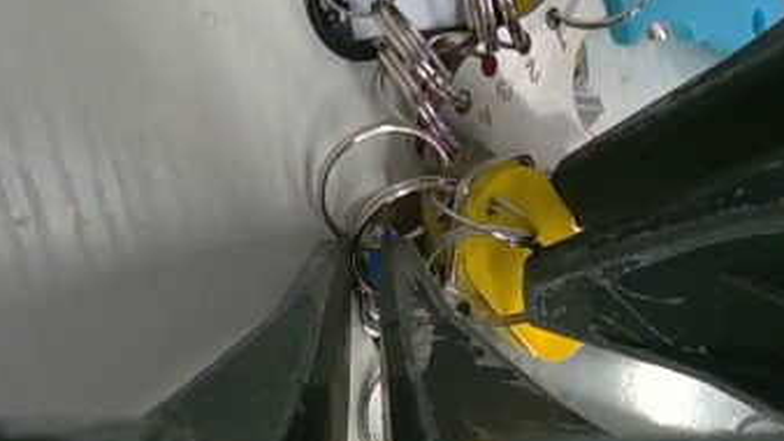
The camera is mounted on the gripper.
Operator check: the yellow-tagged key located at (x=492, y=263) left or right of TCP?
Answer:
Right.
